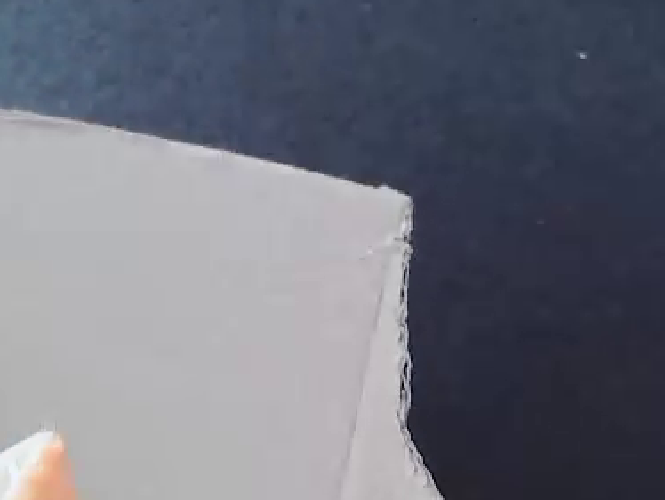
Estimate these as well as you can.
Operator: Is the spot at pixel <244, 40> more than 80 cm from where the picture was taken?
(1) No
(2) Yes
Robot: (1) No
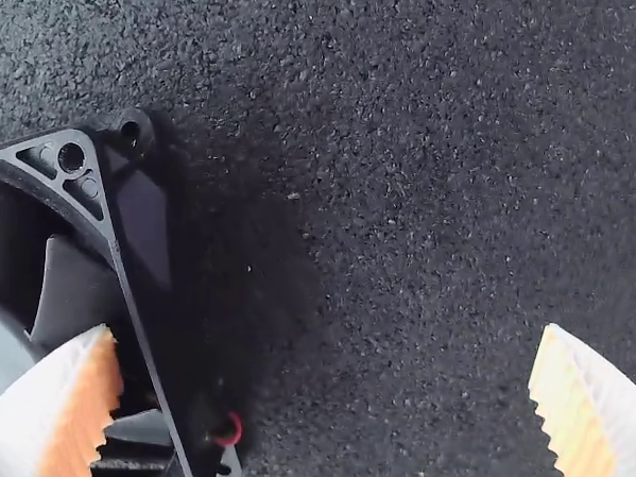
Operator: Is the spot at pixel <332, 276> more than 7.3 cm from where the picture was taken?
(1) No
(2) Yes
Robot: (2) Yes
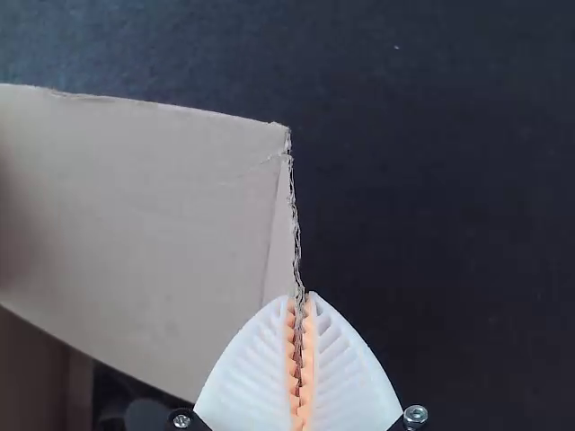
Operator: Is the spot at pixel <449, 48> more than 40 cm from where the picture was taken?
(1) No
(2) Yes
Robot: (1) No
